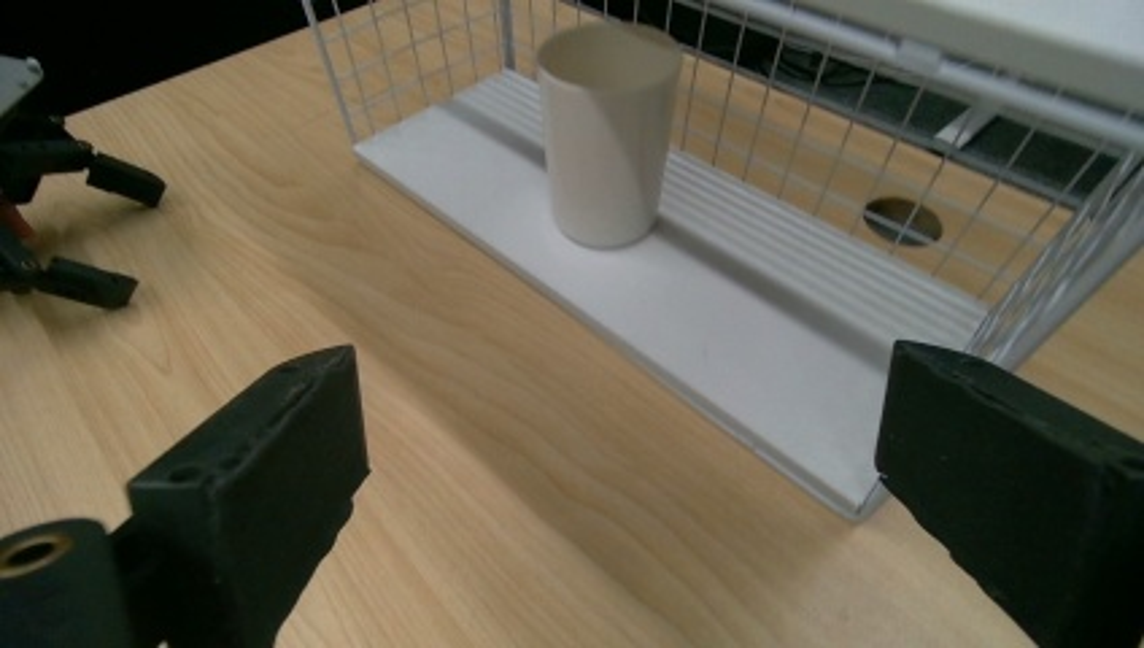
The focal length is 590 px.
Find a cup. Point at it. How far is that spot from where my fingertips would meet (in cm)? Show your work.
Where the fingertips would meet: pixel (617, 357), depth ≈ 11.2 cm
Cup: pixel (608, 133), depth ≈ 28.3 cm
Ahead = object depth - fingertip depth = 28.3 - 11.2 = 17.1 cm
Right of the fingertips ≈ 0.9 cm
Down from the fingertips ≈ -9.8 cm
Straight-line distance = √(ahead² + right² + down²) = √(17.1² + 0.9² + (-9.8)²) = 19.7 cm
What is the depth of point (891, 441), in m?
0.089
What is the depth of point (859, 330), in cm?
30.6
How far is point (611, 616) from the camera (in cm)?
24.2
